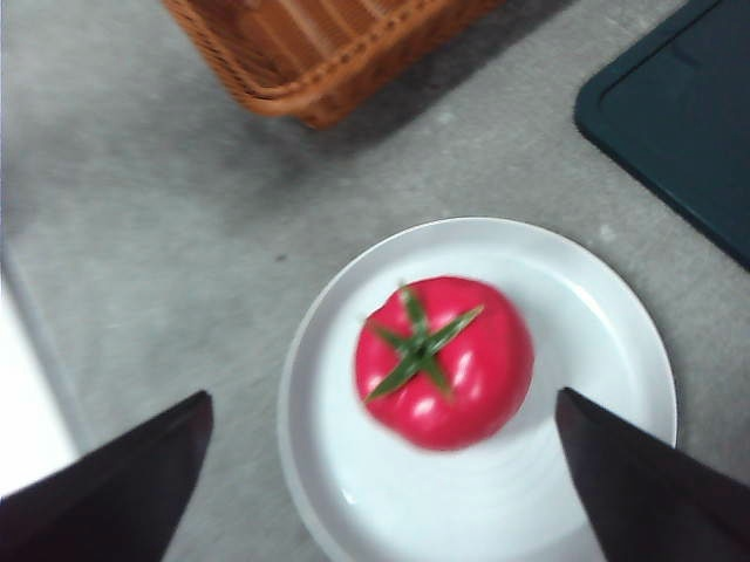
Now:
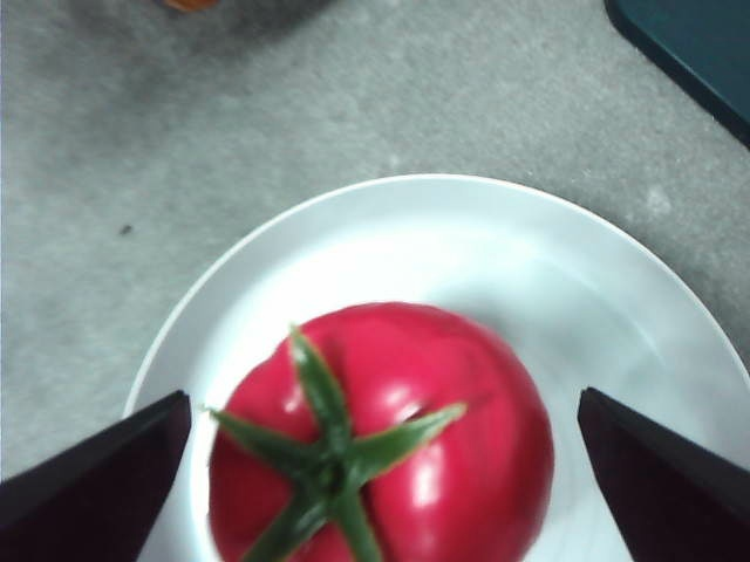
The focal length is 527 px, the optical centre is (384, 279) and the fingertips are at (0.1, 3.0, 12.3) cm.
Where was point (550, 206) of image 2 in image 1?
[538, 234]
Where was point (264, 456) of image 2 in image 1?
[388, 343]
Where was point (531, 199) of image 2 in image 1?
[527, 230]
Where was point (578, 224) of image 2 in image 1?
[555, 243]
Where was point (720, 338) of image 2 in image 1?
[638, 308]
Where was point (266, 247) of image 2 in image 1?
[371, 260]
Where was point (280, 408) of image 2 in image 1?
[395, 321]
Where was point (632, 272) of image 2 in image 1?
[587, 271]
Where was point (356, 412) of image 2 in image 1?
[432, 321]
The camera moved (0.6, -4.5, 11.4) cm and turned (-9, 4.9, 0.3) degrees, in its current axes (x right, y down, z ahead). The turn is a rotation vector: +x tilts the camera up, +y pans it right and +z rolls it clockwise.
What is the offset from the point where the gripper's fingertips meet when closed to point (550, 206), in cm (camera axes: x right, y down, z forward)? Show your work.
Same point in image 1: (538, 234)
Lens distortion: small
With the camera's turn undone = (538, 234) rotated by (9, -4.9, -0.3) degrees = (493, 150)
Disparity in x = 493 - 550 = -57 px
Pixels from centre = 493 - 384 = 109 px
Depth = (focal length × move right - pixels from centre × move ahead) / disparity = (527 × 0.6 - 109 × 11.4) / (-57) = (316.2 - 1242.6) / (-57) = -926.4 / (-57) = 16.3 cm
Right of the camera = (x - centre x) × depth / focal length = (550 - 384) × 16.3 / 527 = 5.1 cm
Down from the camera = (y - centre y) × depth / focal length = (206 - 279) × 16.3 / 527 = -2.3 cm
Offset = (right, down, depth) - fingertips = (5.1, -2.3, 16.3) - (0.1, 3.0, 12.3) = (5.0, -5.3, 4.0) cm
Is that point where the fingertips would close? no
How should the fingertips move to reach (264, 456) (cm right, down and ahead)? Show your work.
Same point in image 1: (388, 343)
Lens distortion: small
With the camera's turn undone = (388, 343) rotated by (9, -4.9, -0.3) degrees = (343, 260)
Disparity in y = 260 - 456 = -196 px
Pixels from centre = 260 - 279 = -19 px
Depth = (focal length × move down - pixels from centre × move ahead) / disparity = (527 × (-4.5) - (-19) × 11.4) / (-196) = (-2371.5 - (-216.6)) / (-196) = -2154.9 / (-196) = 11.0 cm
Right of the camera = (x - centre x) × depth / focal length = (264 - 384) × 11.0 / 527 = -2.5 cm
Down from the camera = (y - centre y) × depth / focal length = (456 - 279) × 11.0 / 527 = 3.7 cm
Offset = (right, down, depth) - fingertips = (-2.5, 3.7, 11.0) - (0.1, 3.0, 12.3) = (-2.6, 0.7, -1.3) cm
Is that point where the fingertips would close? maybe
